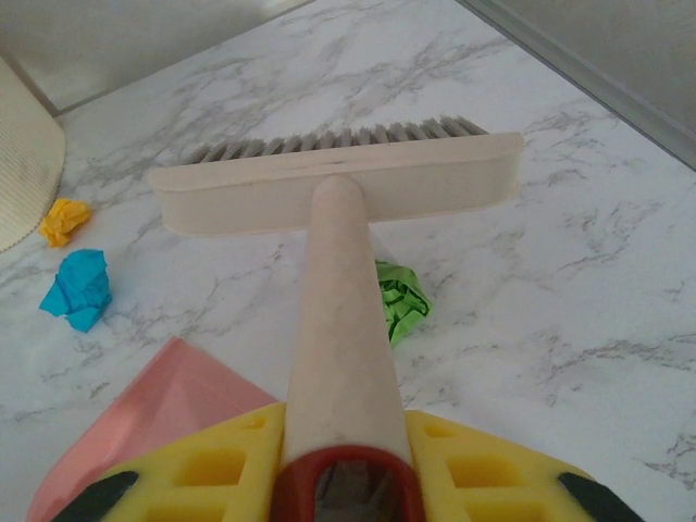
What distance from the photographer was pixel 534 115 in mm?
334

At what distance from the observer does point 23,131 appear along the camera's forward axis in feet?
1.307

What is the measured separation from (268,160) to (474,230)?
16.7cm

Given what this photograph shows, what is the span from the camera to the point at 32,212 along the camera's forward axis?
0.394 meters

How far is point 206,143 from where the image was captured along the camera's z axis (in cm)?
41.4

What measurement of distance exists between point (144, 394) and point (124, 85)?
428 mm

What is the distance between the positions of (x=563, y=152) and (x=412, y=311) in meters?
0.172

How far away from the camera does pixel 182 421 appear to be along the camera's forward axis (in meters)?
0.261

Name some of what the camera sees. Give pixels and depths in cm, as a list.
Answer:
- brush (338,196): 14.7 cm

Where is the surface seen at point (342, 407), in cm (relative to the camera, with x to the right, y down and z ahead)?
(-0.1, 2.5, 7.4)

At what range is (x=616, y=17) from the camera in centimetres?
36.5

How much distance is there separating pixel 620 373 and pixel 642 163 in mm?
153

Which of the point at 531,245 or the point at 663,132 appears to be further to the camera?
the point at 663,132

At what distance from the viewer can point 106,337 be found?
31.1 cm

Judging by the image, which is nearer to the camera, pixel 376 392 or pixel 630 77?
pixel 376 392

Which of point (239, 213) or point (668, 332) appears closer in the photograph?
point (239, 213)

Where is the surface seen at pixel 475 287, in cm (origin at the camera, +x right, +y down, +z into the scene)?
(7.9, 1.4, 26.5)

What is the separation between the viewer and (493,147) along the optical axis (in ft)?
0.544
